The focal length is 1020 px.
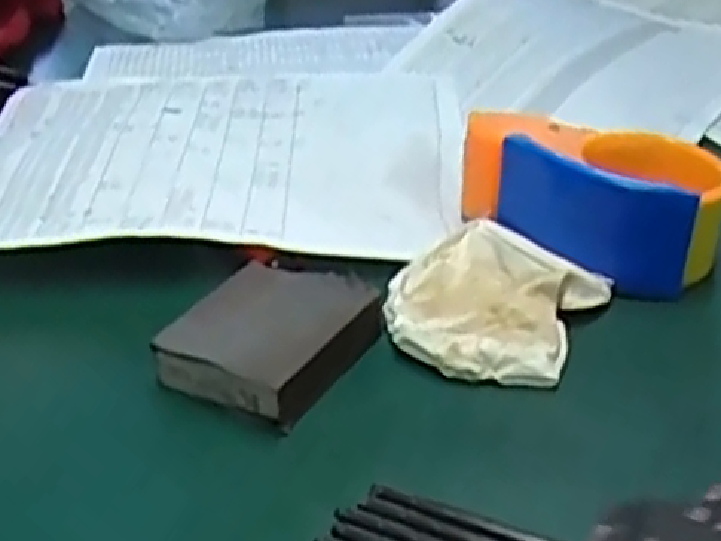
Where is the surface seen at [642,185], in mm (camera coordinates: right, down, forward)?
(131, -40, 469)

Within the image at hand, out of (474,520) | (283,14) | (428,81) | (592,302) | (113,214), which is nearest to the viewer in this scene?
(474,520)

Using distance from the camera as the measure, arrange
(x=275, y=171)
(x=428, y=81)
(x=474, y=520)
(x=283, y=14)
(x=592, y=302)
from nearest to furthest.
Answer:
(x=474, y=520), (x=592, y=302), (x=275, y=171), (x=428, y=81), (x=283, y=14)

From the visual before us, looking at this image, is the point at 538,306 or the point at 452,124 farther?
the point at 452,124

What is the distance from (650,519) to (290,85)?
0.491m

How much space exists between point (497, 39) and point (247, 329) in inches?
14.71

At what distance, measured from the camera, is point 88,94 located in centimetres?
68.0

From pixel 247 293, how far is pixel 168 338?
0.145 ft

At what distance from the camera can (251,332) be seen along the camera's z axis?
0.443m

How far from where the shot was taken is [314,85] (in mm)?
683

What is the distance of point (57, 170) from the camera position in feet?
1.914

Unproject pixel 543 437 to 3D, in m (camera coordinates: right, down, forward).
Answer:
(0.078, 0.072, 0.433)

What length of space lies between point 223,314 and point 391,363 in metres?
0.079

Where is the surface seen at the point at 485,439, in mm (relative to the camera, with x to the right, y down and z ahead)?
(53, 71, 428)

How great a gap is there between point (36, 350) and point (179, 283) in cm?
8.2

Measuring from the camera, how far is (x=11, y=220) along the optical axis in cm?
53.9

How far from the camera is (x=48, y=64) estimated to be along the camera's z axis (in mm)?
845

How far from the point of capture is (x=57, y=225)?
0.533 meters

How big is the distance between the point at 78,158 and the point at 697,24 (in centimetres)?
52.2

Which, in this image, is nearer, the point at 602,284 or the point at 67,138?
the point at 602,284

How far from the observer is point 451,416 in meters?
0.434

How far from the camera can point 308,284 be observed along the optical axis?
0.474m

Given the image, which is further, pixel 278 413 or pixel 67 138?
pixel 67 138
